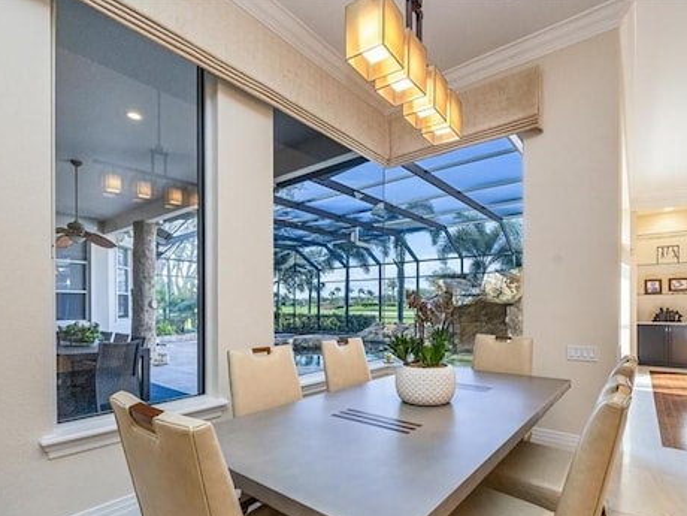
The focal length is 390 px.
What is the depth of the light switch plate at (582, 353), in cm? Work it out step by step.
Endpoints: (567, 352), (598, 354)
Actual size ~ 24.3 cm
Size in the image = sqrt((598 - 567)**2 + (354 - 352)**2) = 31 px
Distance = focal length * actual size / size in the image = 390 * 24.3 / 31 = 305.7 cm
